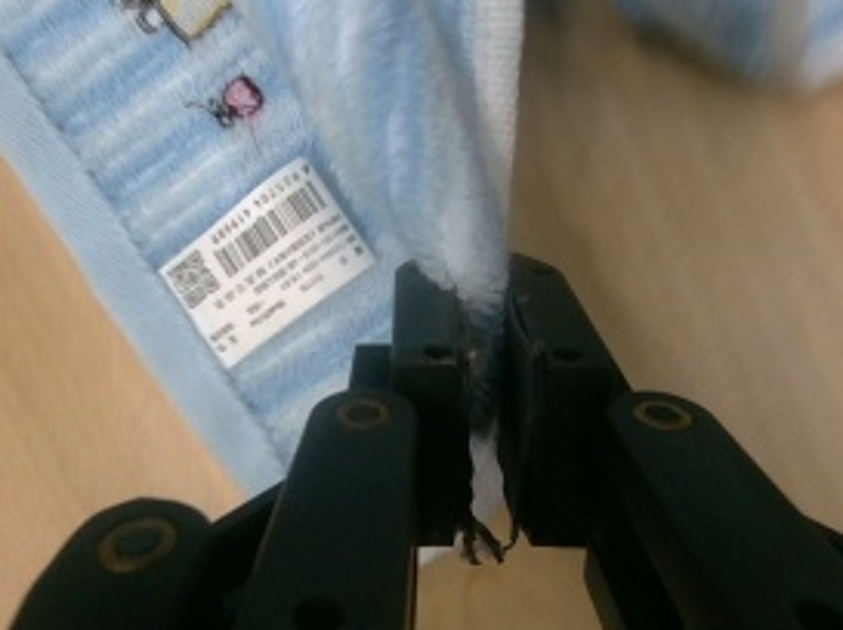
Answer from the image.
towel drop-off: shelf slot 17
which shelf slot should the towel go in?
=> slot 17
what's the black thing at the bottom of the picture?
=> a robot gripper
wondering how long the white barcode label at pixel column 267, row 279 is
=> Roughly 41 mm
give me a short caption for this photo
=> robot gripper pinching a blue towel
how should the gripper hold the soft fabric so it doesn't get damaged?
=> gently, without yanking it
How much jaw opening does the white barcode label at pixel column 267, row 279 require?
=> Roughly 27 mm
